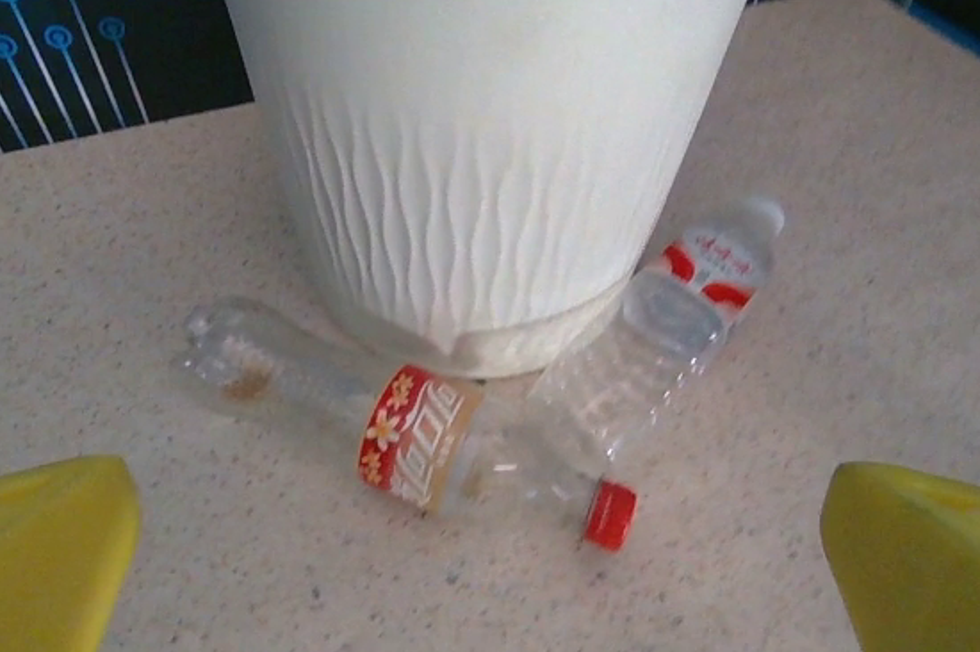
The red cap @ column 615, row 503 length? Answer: Around 2.8 cm, longest side.
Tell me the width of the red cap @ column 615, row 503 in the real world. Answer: 1.9 cm or so.
